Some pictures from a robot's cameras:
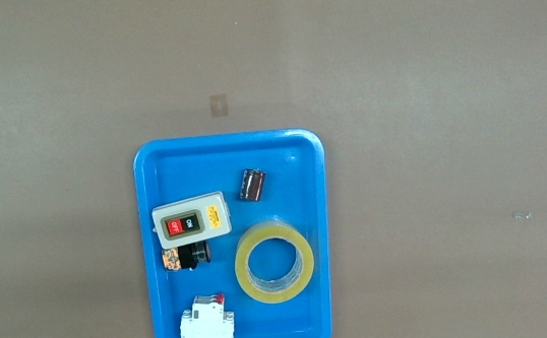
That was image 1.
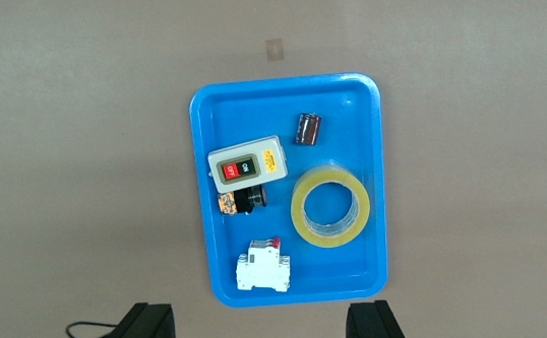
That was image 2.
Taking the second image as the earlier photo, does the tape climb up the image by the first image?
no

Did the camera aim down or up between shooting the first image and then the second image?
down

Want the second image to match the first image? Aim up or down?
up

